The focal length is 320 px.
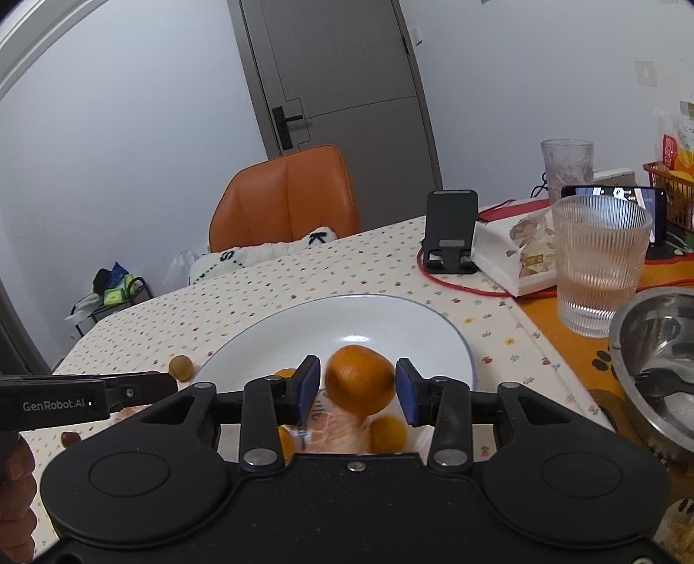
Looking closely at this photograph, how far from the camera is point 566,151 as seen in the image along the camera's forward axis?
1.039 ft

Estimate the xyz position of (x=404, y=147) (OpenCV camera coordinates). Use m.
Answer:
(0.256, -0.757, 1.638)

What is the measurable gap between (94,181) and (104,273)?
58.1 cm

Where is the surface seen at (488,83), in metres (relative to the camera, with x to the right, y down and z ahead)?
(0.468, -0.723, 0.920)

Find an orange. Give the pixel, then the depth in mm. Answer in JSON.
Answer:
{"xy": [359, 380], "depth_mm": 130}

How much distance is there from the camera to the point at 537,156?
2.726ft

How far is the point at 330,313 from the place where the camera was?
285mm

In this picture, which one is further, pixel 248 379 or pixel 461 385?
pixel 248 379

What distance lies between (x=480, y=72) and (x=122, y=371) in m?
1.318

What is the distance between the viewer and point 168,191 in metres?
1.556

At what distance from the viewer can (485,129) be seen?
1082 mm

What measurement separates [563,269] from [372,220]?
1611 mm

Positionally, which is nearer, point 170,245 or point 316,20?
point 316,20

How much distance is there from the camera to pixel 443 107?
1.355m

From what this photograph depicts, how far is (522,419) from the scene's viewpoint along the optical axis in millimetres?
68

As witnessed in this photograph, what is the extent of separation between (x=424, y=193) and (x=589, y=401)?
5.661 feet

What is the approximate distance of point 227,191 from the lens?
87.7 centimetres

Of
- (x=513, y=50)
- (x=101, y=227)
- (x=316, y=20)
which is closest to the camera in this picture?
(x=513, y=50)
